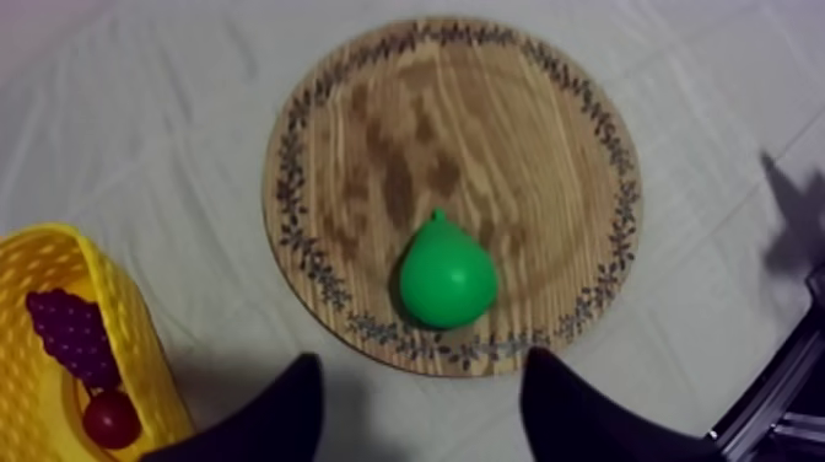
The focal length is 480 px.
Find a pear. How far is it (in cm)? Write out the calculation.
Location: (446, 277)
Opposite edges: (408, 247), (484, 314)
Span in the image = sqrt((484 - 408)^2 + (314 - 247)^2) = 101 px
Physical span: about 7.3 cm
Distance = focal length * physical span / span in the image = 480 * 7.3 / 101 = 34.7 cm
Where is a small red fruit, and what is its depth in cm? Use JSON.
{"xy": [111, 419], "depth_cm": 30.8}
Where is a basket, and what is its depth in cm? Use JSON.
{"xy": [124, 332], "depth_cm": 26.2}
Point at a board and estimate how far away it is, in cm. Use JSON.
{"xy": [516, 137], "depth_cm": 40.2}
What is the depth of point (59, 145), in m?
0.407
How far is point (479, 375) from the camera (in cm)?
35.4
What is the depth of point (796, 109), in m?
0.427
